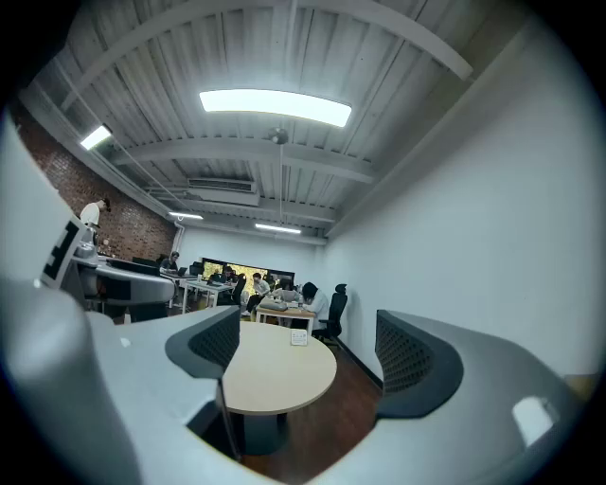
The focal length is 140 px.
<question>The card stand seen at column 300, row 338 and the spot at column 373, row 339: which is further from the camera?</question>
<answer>the spot at column 373, row 339</answer>
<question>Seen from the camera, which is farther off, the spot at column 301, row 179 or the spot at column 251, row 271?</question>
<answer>the spot at column 251, row 271</answer>
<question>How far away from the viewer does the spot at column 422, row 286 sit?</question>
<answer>3.4 feet</answer>
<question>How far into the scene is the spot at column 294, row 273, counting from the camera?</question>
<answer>15.9 feet</answer>
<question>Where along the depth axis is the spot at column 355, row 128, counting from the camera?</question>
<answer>4.5 feet</answer>
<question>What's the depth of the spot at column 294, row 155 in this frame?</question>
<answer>5.4 feet</answer>
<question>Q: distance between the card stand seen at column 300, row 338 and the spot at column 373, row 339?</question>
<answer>4.0 feet</answer>
